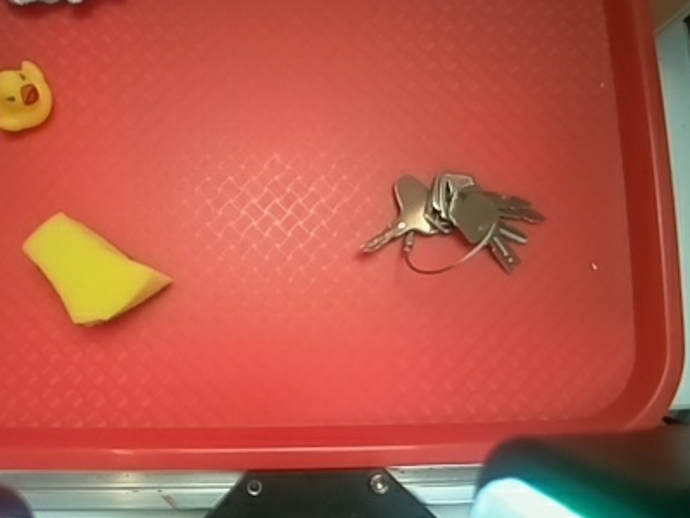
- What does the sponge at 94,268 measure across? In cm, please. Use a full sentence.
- For the sponge at 94,268, the width is 3.7 cm.
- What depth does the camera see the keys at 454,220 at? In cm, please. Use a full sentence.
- The z-distance from the camera to the keys at 454,220 is 28.3 cm.
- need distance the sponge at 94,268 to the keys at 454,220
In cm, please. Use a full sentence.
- A string stretched from the sponge at 94,268 to the keys at 454,220 would measure 17.6 cm.
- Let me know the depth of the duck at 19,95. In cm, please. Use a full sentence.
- The duck at 19,95 sits 27.2 cm from the camera.
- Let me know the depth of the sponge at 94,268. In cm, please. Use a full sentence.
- Seen from the camera, the sponge at 94,268 lies at a depth of 26.2 cm.
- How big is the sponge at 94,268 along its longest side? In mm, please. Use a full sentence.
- Judging from the image, the sponge at 94,268 is about 58 mm long.
